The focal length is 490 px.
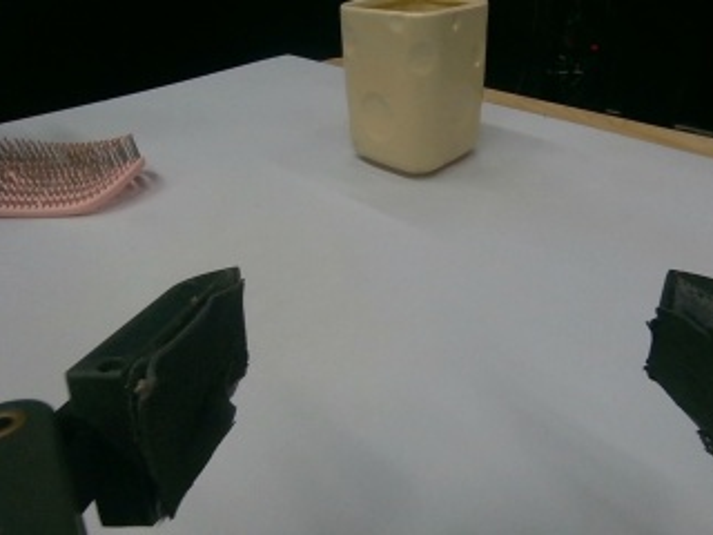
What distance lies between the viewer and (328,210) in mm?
325

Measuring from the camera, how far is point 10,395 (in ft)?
0.71

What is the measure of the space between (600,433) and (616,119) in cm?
40.2

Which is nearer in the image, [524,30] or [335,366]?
[335,366]

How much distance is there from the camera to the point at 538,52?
4.928 ft

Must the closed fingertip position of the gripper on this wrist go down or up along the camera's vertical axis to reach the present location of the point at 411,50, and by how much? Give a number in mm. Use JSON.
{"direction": "up", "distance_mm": 140}

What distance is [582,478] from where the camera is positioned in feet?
0.53

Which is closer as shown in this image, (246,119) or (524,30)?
(246,119)

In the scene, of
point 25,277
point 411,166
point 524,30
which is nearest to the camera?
point 25,277

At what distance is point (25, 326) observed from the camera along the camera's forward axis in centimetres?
25.4

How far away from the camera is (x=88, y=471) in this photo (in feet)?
0.21

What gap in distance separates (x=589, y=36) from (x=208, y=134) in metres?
1.78

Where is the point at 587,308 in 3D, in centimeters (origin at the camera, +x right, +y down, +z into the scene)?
(11.3, 2.0, 22.8)

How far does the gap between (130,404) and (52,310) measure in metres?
0.24

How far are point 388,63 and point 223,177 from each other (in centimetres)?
15.1

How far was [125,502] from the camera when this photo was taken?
67 mm

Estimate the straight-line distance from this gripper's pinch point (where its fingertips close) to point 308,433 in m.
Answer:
0.10

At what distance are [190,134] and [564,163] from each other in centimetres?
32.7

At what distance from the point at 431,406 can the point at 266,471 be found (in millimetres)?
66

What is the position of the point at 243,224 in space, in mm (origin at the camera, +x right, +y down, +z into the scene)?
(-71, -28, 319)

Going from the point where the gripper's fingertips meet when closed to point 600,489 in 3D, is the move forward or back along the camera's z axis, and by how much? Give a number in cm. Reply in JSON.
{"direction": "forward", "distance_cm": 4.6}

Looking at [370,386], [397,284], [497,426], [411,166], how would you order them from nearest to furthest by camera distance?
[497,426]
[370,386]
[397,284]
[411,166]

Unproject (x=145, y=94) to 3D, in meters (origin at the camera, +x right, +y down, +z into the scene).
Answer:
(-0.237, -0.196, 0.571)

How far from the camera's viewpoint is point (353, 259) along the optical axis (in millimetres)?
277

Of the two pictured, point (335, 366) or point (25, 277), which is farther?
point (25, 277)

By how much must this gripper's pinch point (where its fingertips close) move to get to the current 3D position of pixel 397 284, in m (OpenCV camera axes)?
(0.004, 0.002, 0.144)

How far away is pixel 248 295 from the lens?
0.847 ft
